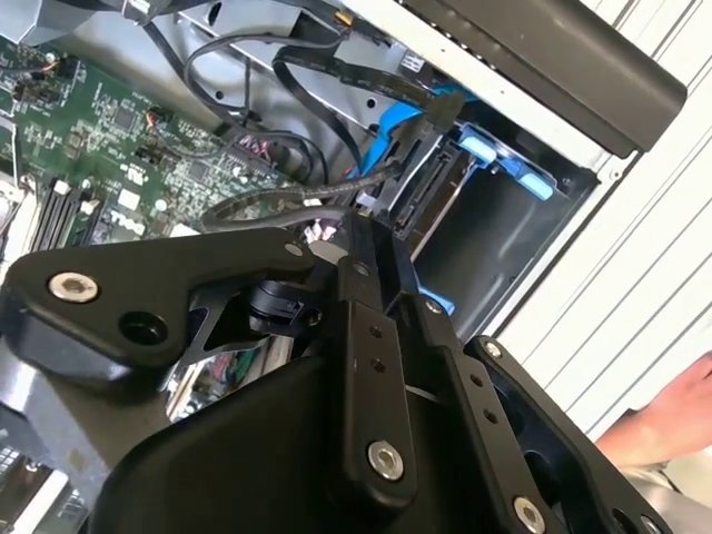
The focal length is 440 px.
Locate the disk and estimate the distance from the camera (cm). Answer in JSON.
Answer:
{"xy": [434, 189], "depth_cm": 20.4}

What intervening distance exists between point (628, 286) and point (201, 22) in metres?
0.384

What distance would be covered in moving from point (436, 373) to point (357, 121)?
17.5 cm

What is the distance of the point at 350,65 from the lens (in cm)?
16.3

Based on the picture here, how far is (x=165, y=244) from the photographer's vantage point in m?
0.090

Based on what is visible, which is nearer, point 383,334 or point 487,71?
point 383,334

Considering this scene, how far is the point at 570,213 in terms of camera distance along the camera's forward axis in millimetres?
196

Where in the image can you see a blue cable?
(394, 115)

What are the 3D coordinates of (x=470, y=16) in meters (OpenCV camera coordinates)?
(0.042, -0.090, 0.158)

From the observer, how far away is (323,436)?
0.239 feet

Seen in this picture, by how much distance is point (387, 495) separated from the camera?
61mm

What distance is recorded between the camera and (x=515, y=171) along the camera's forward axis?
0.210 m

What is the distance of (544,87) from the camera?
0.169 meters

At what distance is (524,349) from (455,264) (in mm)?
181

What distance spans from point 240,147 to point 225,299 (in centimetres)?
24.1

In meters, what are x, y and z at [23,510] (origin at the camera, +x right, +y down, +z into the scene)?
(-0.247, 0.183, 0.326)

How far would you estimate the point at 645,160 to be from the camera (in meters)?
0.343

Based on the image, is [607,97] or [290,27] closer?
[607,97]

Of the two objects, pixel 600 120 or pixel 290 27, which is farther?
pixel 290 27
